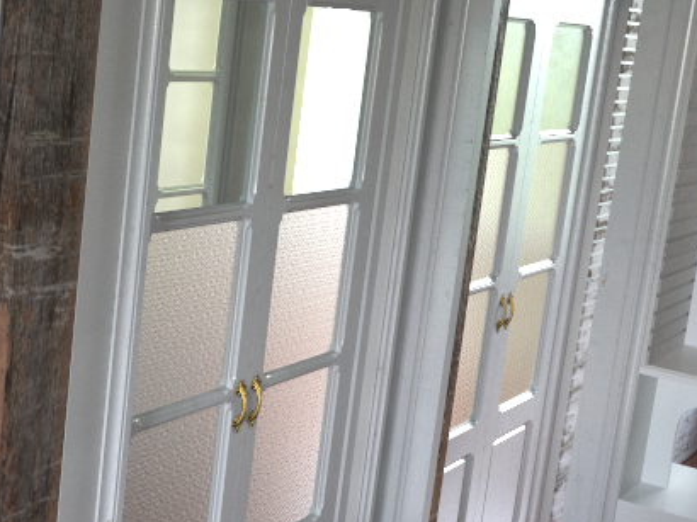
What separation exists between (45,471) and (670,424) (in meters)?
1.81

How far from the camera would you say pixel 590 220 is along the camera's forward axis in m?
5.25

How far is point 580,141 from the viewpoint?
5.06 m

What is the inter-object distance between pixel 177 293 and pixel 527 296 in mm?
2107

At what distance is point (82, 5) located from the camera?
99.3 inches

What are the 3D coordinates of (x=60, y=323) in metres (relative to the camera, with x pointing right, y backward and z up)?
(-0.51, -2.63, -0.11)

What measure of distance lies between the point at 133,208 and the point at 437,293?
1.33 m

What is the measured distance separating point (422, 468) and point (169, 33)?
158cm

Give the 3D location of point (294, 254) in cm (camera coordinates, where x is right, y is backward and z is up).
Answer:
(-12, -347, 2)

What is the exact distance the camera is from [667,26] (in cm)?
355

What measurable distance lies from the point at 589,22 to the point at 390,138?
4.67ft

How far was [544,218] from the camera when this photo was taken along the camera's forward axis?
16.2ft

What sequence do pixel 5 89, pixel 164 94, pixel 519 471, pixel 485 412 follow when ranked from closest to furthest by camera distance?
pixel 5 89, pixel 164 94, pixel 485 412, pixel 519 471

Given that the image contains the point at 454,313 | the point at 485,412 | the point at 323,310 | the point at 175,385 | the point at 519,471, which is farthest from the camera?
the point at 519,471

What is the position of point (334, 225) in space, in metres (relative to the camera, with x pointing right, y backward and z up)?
(-0.04, -3.62, 0.09)

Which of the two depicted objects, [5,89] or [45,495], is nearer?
[5,89]

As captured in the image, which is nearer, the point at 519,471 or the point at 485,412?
the point at 485,412

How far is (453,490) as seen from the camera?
466cm

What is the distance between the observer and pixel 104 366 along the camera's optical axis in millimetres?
2775

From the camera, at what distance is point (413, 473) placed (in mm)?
3995

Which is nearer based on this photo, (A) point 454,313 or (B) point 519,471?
(A) point 454,313

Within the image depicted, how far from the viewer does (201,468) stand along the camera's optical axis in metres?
3.28

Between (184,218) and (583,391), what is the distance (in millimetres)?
1249
